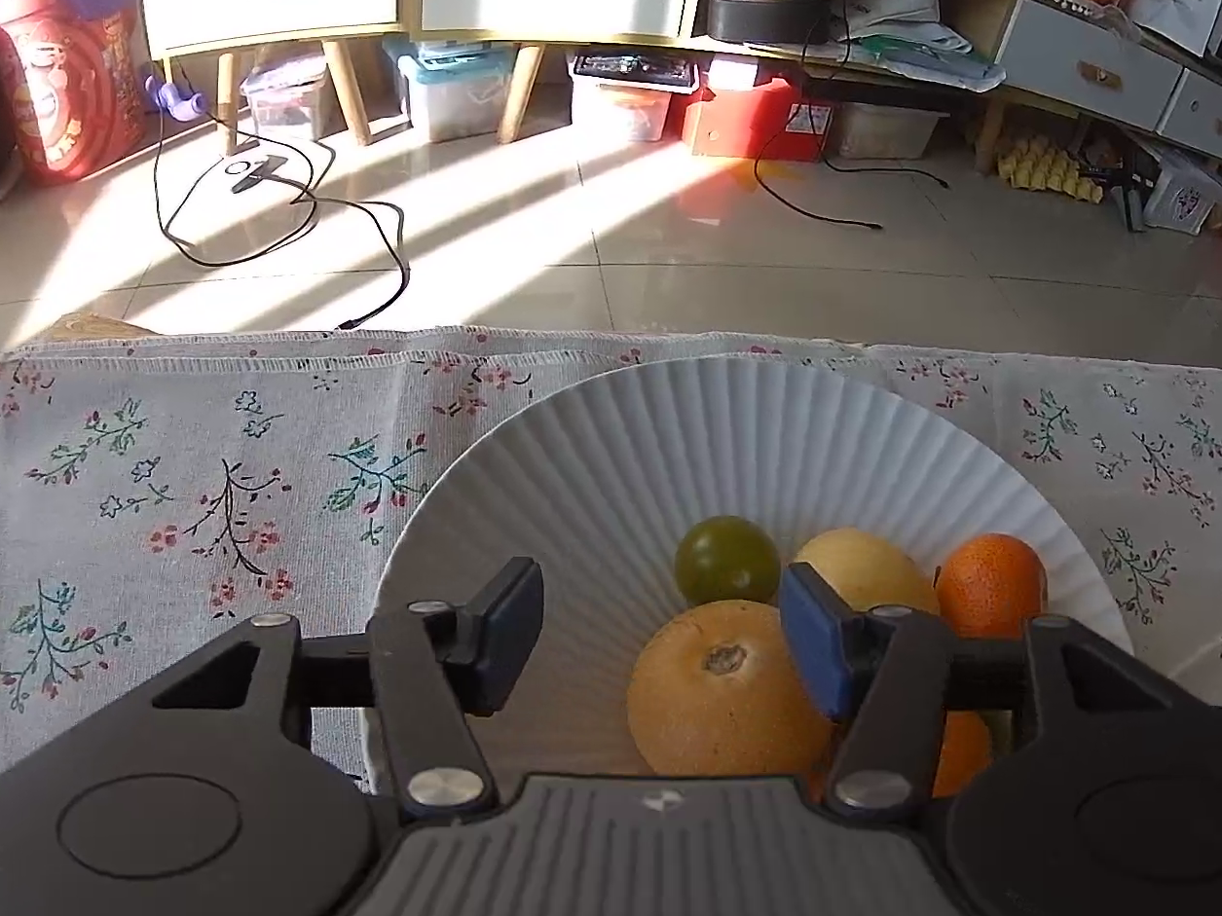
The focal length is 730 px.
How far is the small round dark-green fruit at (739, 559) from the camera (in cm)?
19.3
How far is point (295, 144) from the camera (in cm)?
96.3
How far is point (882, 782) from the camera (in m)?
0.060
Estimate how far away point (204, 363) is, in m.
0.237
